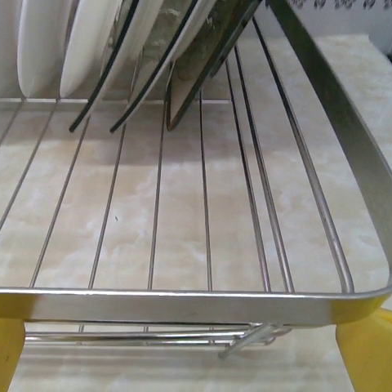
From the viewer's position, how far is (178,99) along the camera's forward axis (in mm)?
225

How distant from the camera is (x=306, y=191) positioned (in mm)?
242

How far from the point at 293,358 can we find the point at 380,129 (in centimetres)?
22.7

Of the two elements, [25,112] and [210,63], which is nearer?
[210,63]

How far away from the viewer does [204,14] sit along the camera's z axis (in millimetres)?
167

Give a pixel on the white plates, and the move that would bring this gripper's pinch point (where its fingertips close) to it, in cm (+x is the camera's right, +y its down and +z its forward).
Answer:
[41,45], offset (-9.8, -13.6, 11.4)

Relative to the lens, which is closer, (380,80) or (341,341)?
(341,341)

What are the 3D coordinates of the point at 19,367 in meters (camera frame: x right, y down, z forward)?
(-0.088, 0.086, 0.153)

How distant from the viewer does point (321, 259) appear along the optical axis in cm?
20.4

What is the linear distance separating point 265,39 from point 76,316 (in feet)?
1.381

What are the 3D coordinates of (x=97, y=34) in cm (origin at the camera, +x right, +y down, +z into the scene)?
(-6.0, -9.8, 19.1)

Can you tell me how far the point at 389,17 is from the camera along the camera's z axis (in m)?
0.413

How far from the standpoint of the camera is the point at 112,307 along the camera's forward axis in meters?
0.076

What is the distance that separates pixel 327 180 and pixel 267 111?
0.097 m

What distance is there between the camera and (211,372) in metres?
0.157

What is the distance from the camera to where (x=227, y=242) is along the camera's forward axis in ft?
0.685

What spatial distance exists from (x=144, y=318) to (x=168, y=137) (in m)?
0.215

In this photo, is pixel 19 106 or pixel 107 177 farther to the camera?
pixel 19 106
